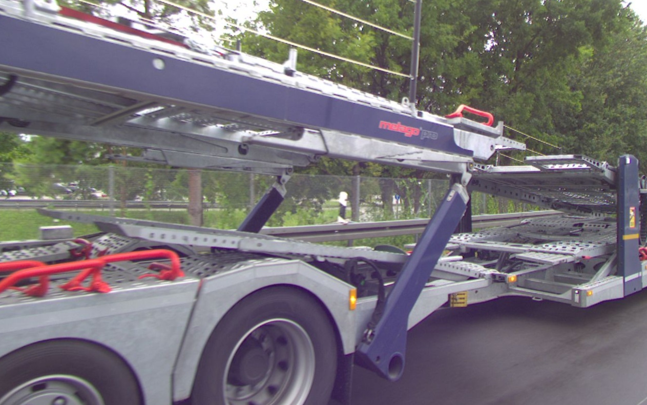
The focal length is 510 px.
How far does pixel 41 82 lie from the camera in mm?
2158

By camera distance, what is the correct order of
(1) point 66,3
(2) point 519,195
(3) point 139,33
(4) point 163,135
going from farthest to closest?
1. (2) point 519,195
2. (4) point 163,135
3. (3) point 139,33
4. (1) point 66,3

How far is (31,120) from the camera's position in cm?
414

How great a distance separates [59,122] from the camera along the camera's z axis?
417 centimetres

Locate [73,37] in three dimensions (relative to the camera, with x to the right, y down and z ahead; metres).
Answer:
(-1.02, -0.65, 2.08)

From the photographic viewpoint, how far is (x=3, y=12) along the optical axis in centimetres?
192

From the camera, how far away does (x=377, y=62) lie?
10.5 feet

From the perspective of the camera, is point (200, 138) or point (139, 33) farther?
point (200, 138)

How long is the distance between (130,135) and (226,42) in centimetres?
243

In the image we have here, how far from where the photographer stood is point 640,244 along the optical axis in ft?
20.8

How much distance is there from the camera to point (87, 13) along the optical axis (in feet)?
6.85

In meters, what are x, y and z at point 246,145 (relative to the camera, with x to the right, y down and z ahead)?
(-0.82, -0.58, 5.38)

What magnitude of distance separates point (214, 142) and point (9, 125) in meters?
1.76

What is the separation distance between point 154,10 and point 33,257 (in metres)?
2.37

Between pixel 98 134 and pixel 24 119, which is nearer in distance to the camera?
pixel 24 119

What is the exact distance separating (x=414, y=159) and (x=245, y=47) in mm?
1371

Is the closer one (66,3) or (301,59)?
(66,3)

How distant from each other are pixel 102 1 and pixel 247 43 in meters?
0.77

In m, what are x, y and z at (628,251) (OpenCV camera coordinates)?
(3.70, 0.57, 6.13)

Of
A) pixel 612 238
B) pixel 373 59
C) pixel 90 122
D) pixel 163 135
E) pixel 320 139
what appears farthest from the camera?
pixel 612 238

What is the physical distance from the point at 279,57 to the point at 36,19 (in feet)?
3.86

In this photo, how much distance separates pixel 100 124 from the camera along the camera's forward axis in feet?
14.7

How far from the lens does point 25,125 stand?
4072 mm
